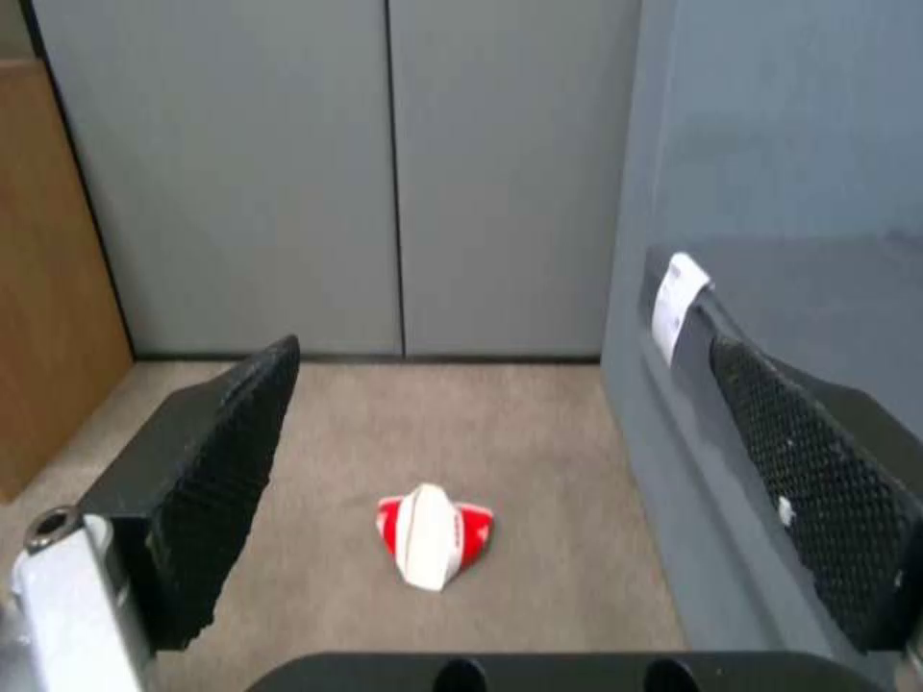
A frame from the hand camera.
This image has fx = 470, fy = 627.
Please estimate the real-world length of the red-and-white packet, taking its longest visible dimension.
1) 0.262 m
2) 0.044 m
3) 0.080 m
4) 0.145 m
4
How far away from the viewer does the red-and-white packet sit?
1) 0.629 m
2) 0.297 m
1
